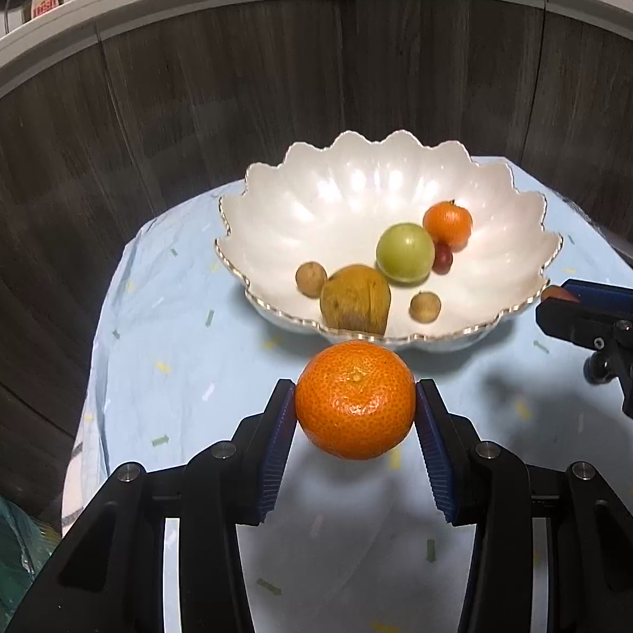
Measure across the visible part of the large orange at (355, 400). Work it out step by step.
Real size ≈ 4.1 cm
Edges: (355, 341), (355, 459)
Size in the image = 459 − 341 = 118 px
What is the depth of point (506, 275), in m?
0.258
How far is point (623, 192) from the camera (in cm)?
35.4
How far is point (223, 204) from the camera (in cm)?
25.0
